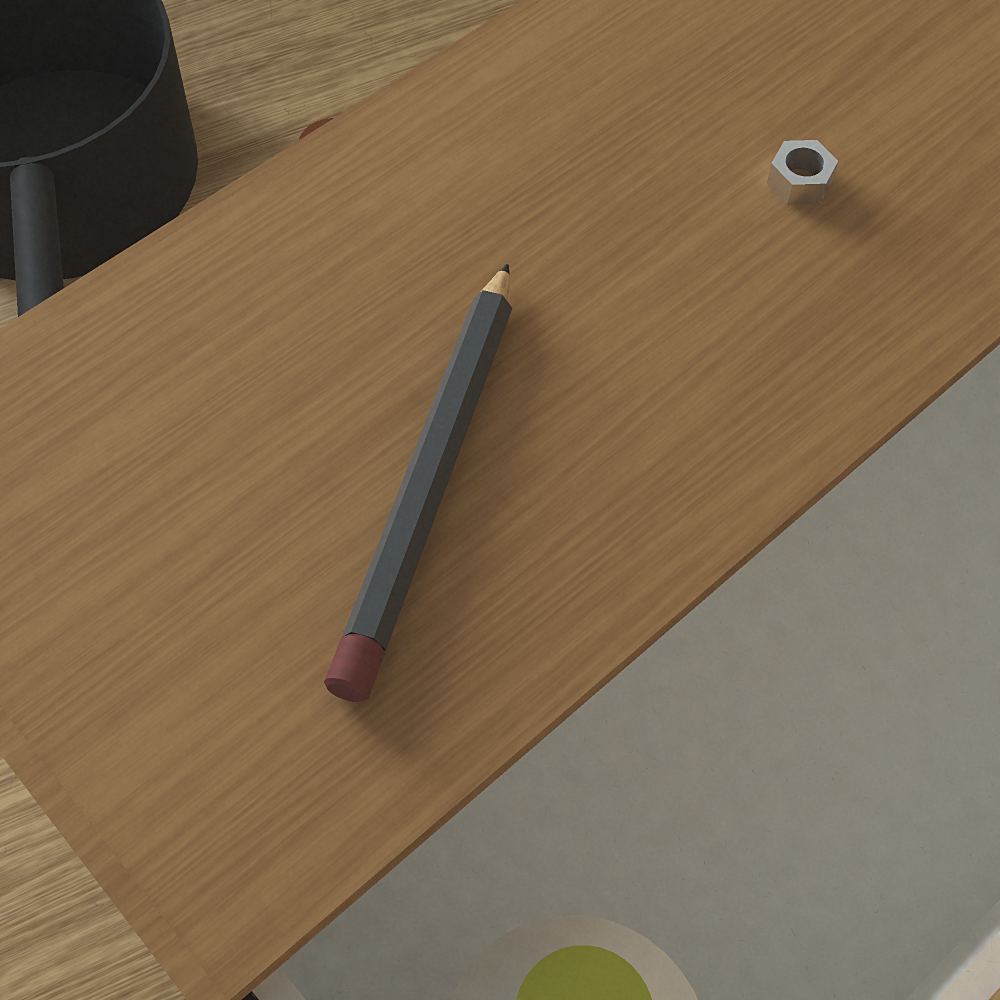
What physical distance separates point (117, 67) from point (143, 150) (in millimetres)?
139

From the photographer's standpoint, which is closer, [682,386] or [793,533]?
[682,386]

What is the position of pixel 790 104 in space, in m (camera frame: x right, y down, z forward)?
(0.084, -0.115, 0.420)

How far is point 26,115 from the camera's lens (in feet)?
2.863

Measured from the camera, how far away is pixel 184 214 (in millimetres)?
400

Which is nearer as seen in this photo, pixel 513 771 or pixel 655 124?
pixel 655 124

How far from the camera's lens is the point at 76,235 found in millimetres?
788

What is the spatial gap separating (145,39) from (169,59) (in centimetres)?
8.2

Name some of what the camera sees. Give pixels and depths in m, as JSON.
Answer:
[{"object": "nut", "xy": [804, 160], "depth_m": 0.404}]

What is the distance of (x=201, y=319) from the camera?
1.253 feet

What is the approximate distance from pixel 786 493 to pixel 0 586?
0.191 m

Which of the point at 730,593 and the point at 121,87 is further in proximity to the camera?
the point at 121,87

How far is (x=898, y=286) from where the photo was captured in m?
0.387

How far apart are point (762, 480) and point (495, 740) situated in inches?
3.71

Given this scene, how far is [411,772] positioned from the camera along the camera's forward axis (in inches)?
12.59

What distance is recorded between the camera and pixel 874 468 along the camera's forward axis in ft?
1.799

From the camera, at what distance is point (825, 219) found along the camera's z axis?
398 mm

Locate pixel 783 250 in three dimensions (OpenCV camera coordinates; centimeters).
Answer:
(7.7, -6.8, 39.3)
